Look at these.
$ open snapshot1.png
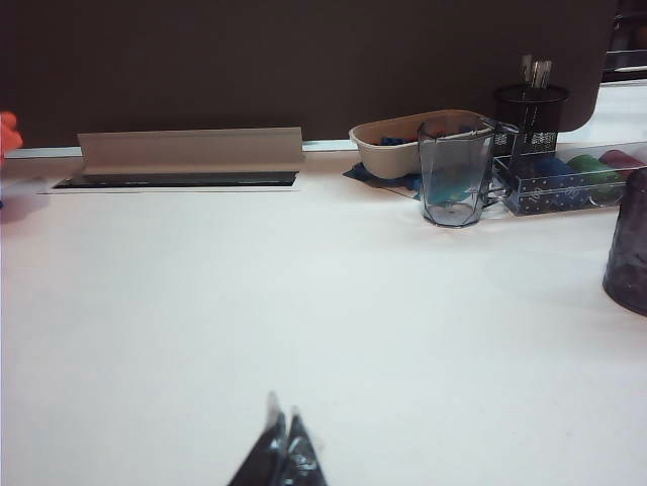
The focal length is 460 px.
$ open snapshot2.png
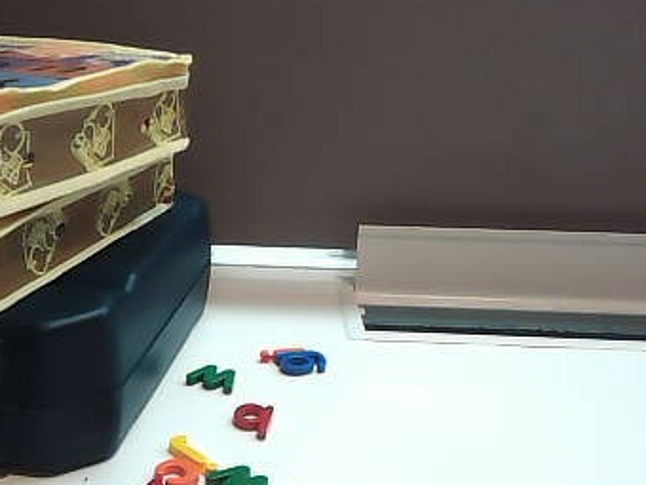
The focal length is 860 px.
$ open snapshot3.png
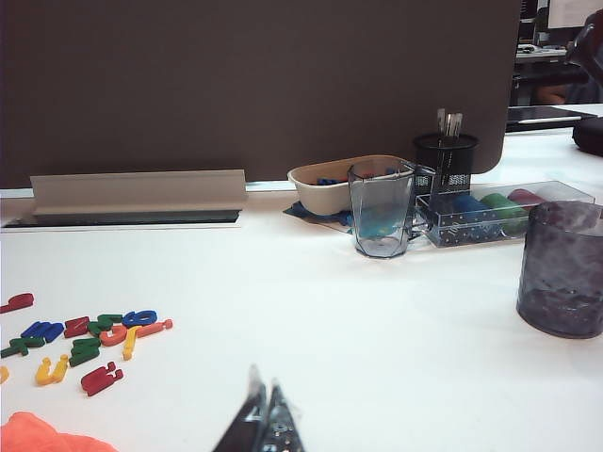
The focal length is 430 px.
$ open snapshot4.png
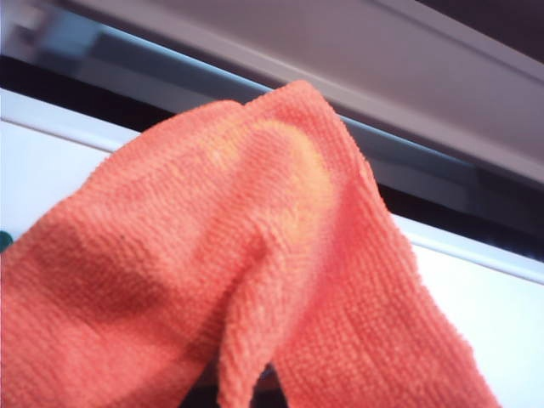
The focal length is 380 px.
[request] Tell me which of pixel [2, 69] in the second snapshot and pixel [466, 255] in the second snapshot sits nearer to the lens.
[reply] Pixel [2, 69] in the second snapshot
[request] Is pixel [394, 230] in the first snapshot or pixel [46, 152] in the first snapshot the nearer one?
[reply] Pixel [394, 230] in the first snapshot
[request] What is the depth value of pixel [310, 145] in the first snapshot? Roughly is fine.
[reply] ~757 mm
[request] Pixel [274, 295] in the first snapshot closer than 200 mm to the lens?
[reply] No
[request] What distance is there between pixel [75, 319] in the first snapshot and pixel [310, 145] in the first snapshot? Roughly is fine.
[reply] ~458 mm
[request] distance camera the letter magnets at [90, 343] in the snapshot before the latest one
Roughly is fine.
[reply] ~386 mm
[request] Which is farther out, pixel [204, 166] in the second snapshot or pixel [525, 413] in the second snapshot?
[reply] Pixel [204, 166] in the second snapshot
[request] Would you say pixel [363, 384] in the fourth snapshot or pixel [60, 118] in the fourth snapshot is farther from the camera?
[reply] Pixel [60, 118] in the fourth snapshot
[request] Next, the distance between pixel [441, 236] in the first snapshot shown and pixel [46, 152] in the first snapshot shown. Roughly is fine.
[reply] ~709 mm
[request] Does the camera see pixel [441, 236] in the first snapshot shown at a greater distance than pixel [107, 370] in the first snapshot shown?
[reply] Yes
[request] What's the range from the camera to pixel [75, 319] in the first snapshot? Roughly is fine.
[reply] ~411 mm
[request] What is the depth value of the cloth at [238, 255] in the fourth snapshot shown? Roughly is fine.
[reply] ~101 mm
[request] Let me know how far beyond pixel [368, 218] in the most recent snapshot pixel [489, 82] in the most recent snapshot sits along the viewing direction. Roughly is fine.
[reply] ~119 mm
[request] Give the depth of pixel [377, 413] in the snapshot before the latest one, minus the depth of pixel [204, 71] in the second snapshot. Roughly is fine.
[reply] -394 mm
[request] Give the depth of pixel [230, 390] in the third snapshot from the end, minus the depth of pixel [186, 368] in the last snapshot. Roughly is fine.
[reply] 438 mm
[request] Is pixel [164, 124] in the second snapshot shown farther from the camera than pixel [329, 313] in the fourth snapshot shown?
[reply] Yes
